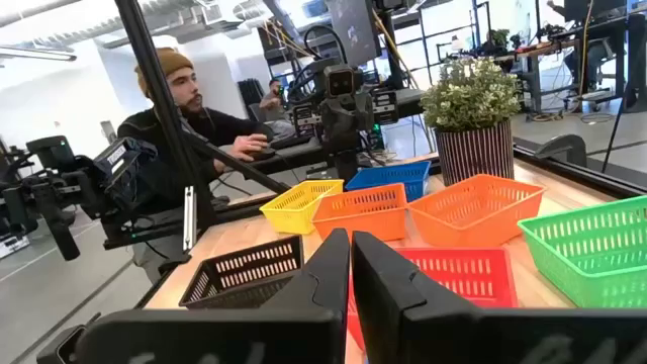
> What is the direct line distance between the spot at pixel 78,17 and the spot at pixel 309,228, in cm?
Roughly 408.8 cm in a straight line.
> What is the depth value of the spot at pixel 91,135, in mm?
Its depth is about 3589 mm.
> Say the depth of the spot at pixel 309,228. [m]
0.604 m from the camera.
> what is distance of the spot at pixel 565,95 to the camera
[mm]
Close to 3476 mm.
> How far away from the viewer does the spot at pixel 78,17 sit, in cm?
332.6 cm, roughly.
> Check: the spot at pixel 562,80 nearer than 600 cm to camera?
Yes
